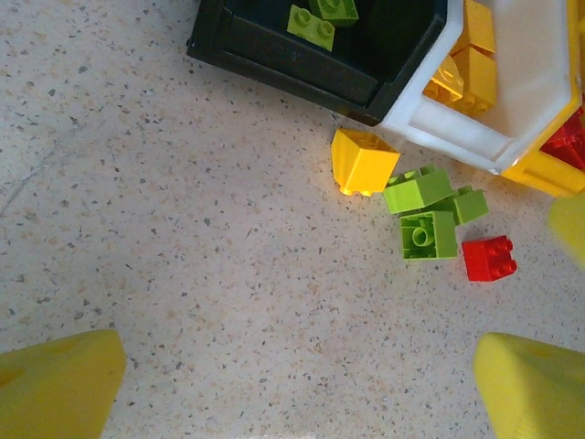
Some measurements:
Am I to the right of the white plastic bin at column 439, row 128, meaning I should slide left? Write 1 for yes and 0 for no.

0

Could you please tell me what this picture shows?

It shows colourful toy building bricks lying on a speckled surface beside several plastic bins, with yellow gripper fingers at the edges of the view.

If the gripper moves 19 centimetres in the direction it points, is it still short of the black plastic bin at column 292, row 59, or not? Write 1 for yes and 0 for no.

0

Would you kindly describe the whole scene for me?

A pale speckled surface holds a few loose toy bricks in green, yellow and red. Near the top are black, white and yellow bins, with bricks of matching colours sorted inside them. Yellow gripper fingers reach in from the lower corners.

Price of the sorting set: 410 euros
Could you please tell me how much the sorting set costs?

410 euros

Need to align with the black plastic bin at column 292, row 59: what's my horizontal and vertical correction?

0.4 centimetres left, 6.3 centimetres up.

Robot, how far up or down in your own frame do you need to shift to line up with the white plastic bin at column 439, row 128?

2.0 centimetres up.

